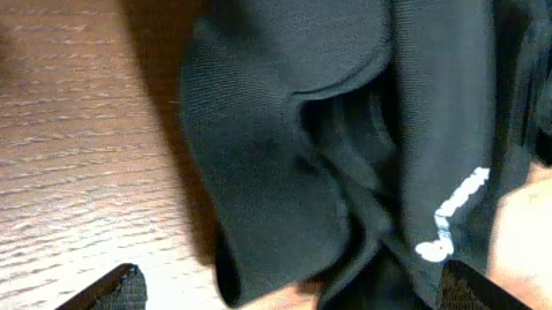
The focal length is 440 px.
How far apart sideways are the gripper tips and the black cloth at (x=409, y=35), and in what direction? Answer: 4.1 centimeters right.
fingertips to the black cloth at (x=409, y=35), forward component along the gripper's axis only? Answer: 6.7 centimeters.
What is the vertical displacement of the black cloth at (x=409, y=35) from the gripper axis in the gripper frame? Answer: 3.8 centimeters up.
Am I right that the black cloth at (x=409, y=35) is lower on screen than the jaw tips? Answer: No.
